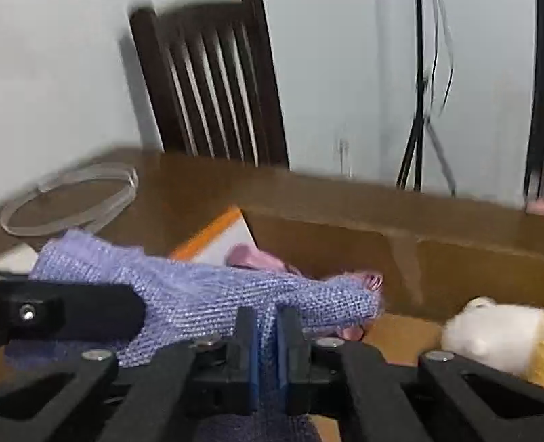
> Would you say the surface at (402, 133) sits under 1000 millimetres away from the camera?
no
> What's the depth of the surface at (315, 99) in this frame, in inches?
58.0 inches
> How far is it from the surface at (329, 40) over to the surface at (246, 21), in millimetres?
504 millimetres
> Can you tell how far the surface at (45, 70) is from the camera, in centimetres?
69.8 centimetres
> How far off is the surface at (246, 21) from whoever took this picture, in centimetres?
104.4 centimetres
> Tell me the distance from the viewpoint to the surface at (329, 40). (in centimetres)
147.6 centimetres
